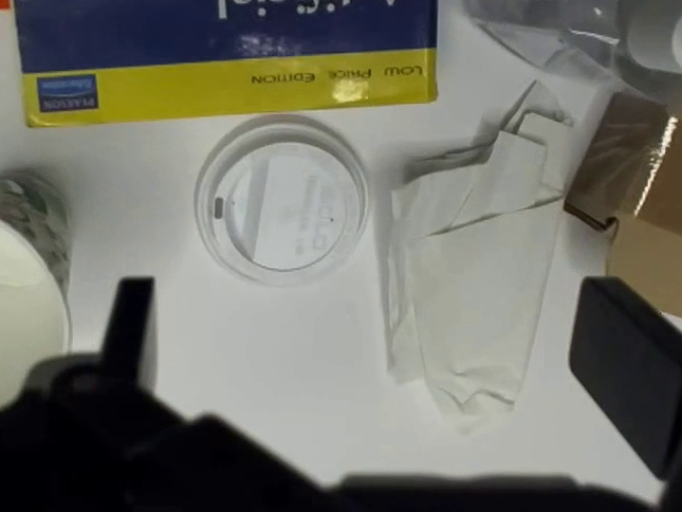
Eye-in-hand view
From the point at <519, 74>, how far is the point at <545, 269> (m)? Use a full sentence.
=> Measured point to point, the point at <519, 74> and the point at <545, 269> are 0.104 m apart.
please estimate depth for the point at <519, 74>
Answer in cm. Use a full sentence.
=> The camera is separated from the point at <519, 74> by 41.2 cm.
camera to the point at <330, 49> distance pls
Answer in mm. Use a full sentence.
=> From the viewpoint of this photo, the point at <330, 49> is 341 mm away.
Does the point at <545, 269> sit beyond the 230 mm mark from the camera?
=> yes
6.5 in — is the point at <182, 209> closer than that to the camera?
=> no
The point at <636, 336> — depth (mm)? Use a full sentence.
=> The distance from the camera to the point at <636, 336> is 146 mm.
